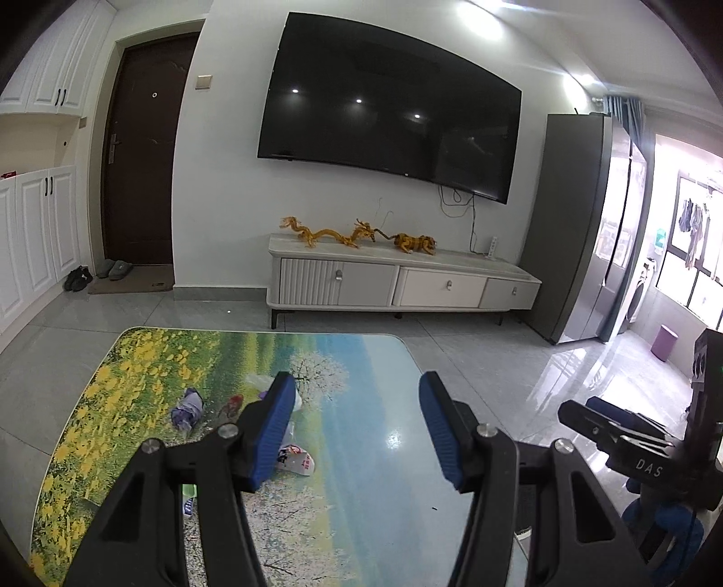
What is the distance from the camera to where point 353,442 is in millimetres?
327

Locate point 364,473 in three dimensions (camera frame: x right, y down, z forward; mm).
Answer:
(8, 201, 285)

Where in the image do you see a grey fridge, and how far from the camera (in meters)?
(583, 225), 1.353 meters

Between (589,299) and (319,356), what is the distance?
206.2 cm

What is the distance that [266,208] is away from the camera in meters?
1.355

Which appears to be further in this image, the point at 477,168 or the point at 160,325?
the point at 477,168

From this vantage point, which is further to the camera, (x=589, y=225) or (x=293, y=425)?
(x=589, y=225)

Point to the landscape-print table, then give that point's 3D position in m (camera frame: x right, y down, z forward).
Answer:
(361, 406), at (0.006, 0.149, 0.388)

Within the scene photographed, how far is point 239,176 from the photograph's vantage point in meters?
1.238

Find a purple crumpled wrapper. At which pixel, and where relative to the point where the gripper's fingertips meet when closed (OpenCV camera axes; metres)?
(189, 408), offset (-0.209, 0.095, 0.150)

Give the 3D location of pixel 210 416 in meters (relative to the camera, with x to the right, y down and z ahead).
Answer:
(-0.200, 0.152, 0.316)

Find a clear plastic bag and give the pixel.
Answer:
(260, 383)

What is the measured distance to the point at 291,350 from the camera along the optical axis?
48.2 cm

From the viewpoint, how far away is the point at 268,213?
4.485ft

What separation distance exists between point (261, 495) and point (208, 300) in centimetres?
149.8

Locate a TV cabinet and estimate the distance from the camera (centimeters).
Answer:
[398, 284], 143.4 centimeters

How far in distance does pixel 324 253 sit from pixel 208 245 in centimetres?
69.7

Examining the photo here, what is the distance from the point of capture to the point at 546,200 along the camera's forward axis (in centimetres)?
164.5

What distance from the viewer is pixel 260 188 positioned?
129.6cm

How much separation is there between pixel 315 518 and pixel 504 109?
2100 millimetres

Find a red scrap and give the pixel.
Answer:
[232,402]

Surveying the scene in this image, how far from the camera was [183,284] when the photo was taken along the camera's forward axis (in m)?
1.425

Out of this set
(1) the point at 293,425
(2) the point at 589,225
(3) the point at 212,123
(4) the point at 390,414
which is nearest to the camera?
(1) the point at 293,425
